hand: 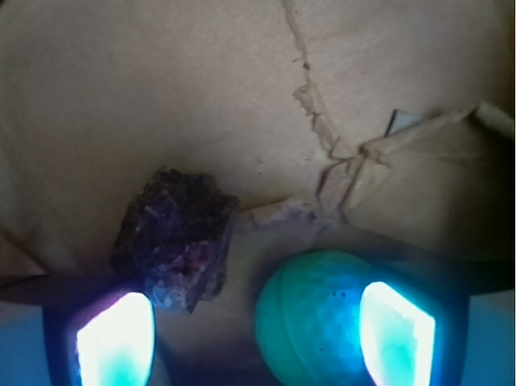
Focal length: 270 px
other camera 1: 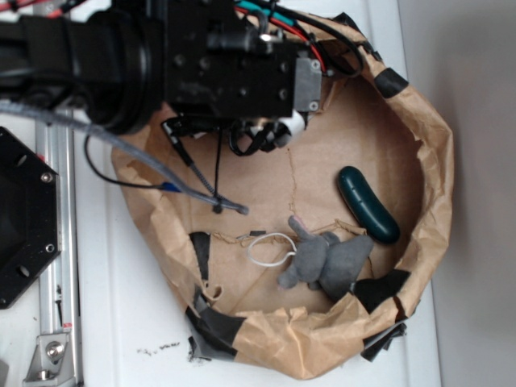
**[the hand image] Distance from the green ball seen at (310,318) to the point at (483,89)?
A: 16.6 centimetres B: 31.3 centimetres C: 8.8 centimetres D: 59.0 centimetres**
C

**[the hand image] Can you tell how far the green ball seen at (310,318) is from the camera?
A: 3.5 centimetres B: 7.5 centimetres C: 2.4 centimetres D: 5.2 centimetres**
B

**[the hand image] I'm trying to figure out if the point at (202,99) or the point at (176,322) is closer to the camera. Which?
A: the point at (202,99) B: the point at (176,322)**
A

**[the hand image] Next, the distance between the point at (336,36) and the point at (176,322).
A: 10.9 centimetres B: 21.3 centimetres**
A

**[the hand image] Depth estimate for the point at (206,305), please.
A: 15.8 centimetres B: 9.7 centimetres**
B

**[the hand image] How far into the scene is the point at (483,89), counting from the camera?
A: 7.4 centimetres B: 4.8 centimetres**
A

